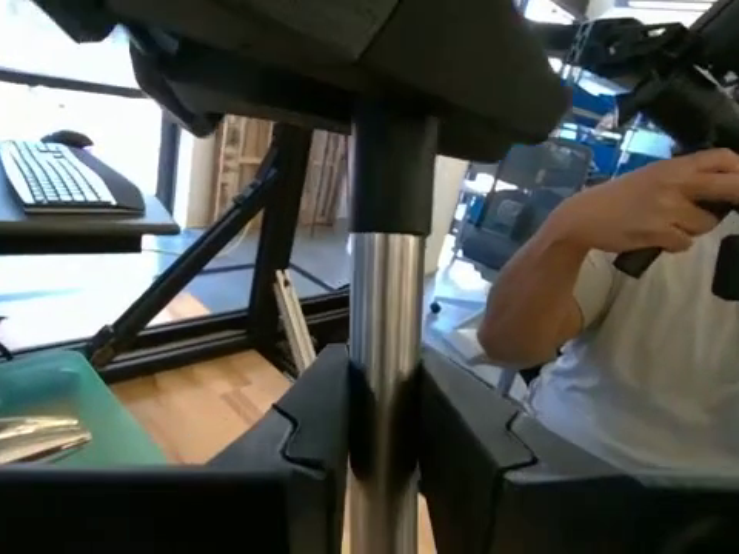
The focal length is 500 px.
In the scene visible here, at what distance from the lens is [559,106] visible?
0.10 metres

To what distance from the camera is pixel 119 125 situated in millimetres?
2980

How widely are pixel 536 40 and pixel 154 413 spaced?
1.642 ft

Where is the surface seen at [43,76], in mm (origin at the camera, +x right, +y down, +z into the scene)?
(-1809, -1118, 2619)

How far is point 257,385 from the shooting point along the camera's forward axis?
0.58m

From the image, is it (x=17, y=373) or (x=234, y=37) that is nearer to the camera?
(x=234, y=37)

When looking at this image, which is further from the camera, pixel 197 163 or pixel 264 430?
pixel 197 163

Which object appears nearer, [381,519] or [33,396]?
[381,519]

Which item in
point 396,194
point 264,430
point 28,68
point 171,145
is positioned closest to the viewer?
point 264,430

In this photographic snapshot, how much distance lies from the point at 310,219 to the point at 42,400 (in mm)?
3683

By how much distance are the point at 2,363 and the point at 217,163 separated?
121.71 inches

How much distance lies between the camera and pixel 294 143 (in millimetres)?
558

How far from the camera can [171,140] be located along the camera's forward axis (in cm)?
319.1

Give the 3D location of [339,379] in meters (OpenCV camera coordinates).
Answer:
(-0.005, 0.018, 0.086)

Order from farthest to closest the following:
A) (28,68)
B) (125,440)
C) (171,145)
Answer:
(171,145)
(28,68)
(125,440)

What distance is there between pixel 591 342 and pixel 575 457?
0.85 metres

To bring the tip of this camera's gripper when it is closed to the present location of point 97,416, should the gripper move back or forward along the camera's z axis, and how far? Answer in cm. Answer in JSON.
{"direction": "forward", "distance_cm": 29.5}

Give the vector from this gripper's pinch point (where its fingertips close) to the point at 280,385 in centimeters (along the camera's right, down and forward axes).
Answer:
(-10.9, 11.0, 48.0)

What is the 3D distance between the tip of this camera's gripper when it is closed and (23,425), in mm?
406

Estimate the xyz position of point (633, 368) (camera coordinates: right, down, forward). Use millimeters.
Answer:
(399, 139, 784)

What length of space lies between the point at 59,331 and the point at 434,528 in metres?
0.62

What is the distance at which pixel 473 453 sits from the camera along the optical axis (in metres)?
0.07

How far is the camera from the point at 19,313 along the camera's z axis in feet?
1.94

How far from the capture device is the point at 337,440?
2.57 inches

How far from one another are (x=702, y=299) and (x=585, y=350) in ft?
0.61

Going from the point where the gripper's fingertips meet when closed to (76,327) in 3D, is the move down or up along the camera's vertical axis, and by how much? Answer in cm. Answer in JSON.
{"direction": "down", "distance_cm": 4.2}

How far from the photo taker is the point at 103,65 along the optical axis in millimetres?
2792
